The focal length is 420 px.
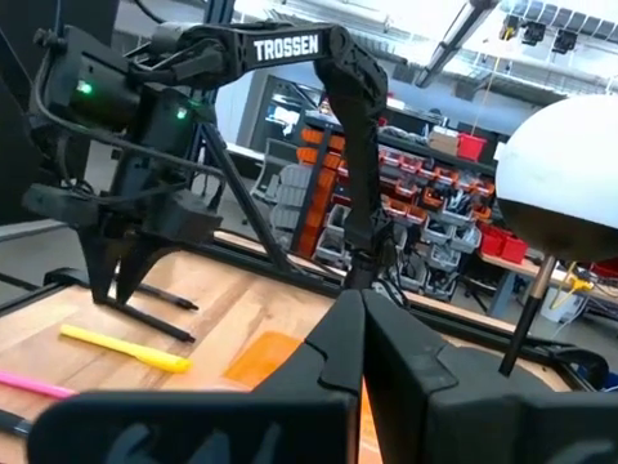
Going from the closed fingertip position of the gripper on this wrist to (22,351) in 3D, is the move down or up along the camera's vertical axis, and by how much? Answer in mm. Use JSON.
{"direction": "down", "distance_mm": 91}

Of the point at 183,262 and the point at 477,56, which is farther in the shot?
the point at 477,56

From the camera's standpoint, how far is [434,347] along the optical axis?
7.1 centimetres

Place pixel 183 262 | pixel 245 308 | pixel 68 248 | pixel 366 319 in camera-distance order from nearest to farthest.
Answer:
pixel 366 319, pixel 245 308, pixel 183 262, pixel 68 248

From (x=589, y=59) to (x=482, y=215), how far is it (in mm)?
3078

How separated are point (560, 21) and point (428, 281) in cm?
324.5

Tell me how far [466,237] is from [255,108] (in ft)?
10.28

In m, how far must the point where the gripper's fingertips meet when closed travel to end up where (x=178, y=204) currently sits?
0.29

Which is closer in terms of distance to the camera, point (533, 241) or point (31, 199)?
point (31, 199)

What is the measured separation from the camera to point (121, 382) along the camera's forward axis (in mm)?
384

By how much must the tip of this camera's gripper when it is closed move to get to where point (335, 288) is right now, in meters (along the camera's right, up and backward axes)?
(0.036, -0.083, -0.648)

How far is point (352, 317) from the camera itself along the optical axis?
3.33 inches

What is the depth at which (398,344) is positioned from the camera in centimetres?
7.2

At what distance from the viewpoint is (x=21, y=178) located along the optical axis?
2783 mm

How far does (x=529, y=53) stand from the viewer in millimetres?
4325

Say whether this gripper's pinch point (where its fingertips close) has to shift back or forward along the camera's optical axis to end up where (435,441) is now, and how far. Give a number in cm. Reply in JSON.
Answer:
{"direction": "back", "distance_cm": 5.4}

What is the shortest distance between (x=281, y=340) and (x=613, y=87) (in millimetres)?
5152

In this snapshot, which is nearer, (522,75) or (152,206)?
(152,206)

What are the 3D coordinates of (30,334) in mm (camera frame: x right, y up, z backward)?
(-276, -102, -413)

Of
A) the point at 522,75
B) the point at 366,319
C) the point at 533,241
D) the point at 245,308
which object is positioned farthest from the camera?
the point at 522,75

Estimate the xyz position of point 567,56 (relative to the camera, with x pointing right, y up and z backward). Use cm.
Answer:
(270.3, 183.9, -423.8)

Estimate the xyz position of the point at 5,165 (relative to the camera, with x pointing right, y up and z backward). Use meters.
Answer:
(-1.917, 0.419, -2.643)

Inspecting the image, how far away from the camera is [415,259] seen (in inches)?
100.96

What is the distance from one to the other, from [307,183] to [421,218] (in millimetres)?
924

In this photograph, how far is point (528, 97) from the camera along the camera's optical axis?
4.49 meters

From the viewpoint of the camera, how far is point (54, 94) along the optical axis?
31.7cm

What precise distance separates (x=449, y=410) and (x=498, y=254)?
103.69 inches
